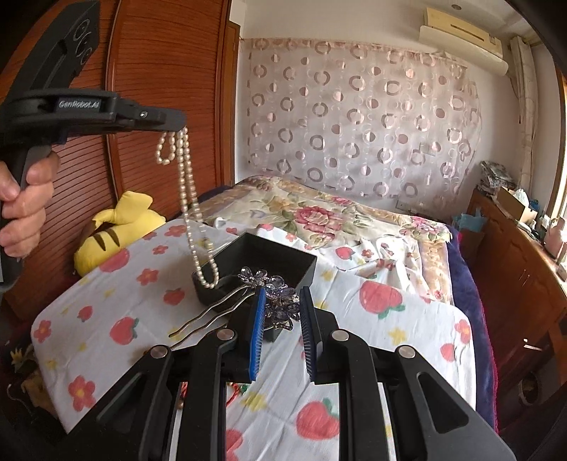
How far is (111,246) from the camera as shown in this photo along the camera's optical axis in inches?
21.51

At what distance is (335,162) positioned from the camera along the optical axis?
1.936 metres

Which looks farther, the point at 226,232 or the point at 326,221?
the point at 326,221

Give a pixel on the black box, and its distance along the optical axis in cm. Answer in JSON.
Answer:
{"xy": [262, 262], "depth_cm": 36.3}

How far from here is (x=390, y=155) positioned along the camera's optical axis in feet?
5.543

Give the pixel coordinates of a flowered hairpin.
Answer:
(273, 283)

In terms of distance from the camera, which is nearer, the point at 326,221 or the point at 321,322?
the point at 321,322

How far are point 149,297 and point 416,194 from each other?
6.918 ft

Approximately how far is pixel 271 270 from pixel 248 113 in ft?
7.072

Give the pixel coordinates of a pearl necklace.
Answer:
[187, 198]

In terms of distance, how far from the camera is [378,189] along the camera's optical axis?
189.6cm

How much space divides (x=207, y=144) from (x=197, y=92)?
1.096 ft

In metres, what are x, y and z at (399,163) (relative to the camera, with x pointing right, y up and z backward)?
(1.054, 0.685, -1.689)

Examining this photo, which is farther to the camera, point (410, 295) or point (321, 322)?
point (410, 295)

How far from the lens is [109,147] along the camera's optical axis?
600 mm

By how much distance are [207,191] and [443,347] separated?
1.372 metres

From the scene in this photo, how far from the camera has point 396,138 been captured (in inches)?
62.64

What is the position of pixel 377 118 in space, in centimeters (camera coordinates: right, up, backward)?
(83.0, 105.7, -157.5)

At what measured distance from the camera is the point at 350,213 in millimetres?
1211

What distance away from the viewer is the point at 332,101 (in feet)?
5.420
